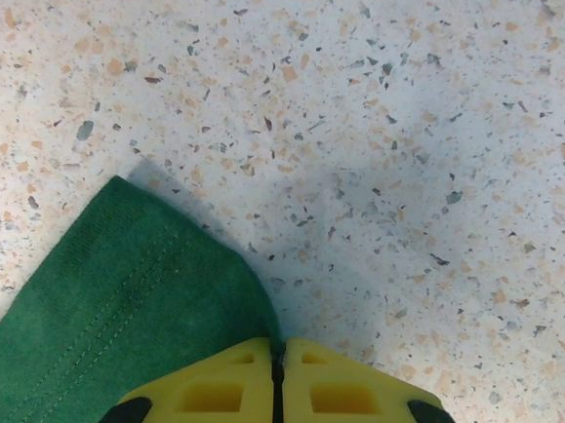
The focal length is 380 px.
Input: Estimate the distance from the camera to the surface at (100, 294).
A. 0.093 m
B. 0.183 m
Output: A. 0.093 m
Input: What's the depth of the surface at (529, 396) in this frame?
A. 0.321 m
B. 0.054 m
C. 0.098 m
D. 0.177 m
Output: C. 0.098 m
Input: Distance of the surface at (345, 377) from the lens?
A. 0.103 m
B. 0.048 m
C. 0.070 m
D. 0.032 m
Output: C. 0.070 m
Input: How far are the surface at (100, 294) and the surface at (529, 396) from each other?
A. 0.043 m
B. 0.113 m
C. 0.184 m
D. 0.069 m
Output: B. 0.113 m
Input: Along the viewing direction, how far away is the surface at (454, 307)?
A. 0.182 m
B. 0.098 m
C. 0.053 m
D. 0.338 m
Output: B. 0.098 m
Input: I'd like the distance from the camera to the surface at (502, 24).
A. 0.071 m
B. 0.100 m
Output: B. 0.100 m
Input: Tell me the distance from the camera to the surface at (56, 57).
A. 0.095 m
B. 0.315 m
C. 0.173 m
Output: A. 0.095 m
